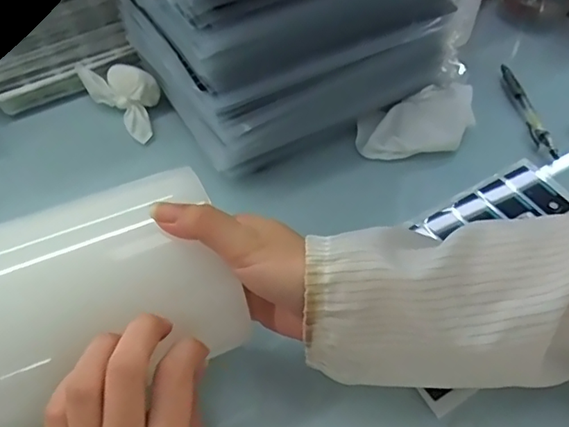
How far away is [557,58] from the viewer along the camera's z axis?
66.8cm

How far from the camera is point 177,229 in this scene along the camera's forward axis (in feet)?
0.956

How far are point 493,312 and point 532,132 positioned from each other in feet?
1.009

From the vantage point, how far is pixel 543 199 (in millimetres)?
477

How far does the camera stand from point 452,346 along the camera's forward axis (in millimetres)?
283

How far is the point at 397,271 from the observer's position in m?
0.279

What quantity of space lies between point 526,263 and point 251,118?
24.9 centimetres

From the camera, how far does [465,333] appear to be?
28.2 cm

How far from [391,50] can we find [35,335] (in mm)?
385

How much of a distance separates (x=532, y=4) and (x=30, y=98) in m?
0.596

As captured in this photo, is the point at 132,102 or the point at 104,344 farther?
the point at 132,102

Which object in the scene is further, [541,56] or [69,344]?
[541,56]

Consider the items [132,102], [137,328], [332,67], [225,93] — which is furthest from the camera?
[132,102]

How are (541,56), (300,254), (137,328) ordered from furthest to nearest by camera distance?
(541,56)
(300,254)
(137,328)

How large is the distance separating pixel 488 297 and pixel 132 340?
18.8cm

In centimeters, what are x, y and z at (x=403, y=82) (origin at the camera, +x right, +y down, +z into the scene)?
(11.9, -13.1, 53.3)

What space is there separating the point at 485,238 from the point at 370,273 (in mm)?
79

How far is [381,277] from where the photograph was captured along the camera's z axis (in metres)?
0.276

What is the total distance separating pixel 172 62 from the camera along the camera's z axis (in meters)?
0.459

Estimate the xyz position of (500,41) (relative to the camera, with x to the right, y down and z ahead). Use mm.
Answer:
(282, -224, 693)

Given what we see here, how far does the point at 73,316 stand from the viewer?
1.013ft

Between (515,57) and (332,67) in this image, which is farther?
(515,57)

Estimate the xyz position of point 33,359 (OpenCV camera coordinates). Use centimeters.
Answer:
(-14.1, 8.2, 29.7)
